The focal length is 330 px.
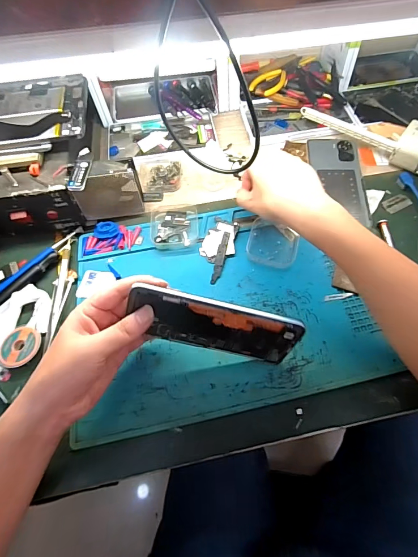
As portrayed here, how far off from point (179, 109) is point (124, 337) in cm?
41.8

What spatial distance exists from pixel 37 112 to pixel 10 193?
0.384ft

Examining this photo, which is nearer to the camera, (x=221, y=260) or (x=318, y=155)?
(x=221, y=260)

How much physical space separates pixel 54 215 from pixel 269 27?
0.328 meters

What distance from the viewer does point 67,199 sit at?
1.355ft

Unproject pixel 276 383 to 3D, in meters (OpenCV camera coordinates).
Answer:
(0.072, 0.104, 0.365)

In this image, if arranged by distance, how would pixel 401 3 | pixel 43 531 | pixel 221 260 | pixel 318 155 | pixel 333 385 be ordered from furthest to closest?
pixel 43 531 → pixel 318 155 → pixel 221 260 → pixel 333 385 → pixel 401 3

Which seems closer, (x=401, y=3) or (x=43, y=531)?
(x=401, y=3)

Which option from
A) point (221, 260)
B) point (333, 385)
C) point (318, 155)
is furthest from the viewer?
point (318, 155)

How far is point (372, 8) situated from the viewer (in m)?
0.247

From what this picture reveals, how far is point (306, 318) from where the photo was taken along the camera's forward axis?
39.1 cm

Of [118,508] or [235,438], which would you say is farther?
[118,508]

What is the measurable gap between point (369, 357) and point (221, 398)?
6.38 inches

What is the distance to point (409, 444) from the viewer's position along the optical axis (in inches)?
21.92

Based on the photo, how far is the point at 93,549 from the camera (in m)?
0.997

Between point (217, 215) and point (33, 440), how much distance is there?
0.308 metres

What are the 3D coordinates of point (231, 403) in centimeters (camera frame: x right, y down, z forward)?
(2.4, 12.1, 35.9)

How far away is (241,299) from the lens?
408mm

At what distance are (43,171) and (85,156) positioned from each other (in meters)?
0.052

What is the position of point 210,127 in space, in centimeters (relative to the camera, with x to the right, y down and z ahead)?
(0.3, -26.3, 53.1)

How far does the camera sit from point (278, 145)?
49.4 centimetres

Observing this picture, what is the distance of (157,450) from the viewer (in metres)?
0.356

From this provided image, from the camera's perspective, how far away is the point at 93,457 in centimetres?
35.2
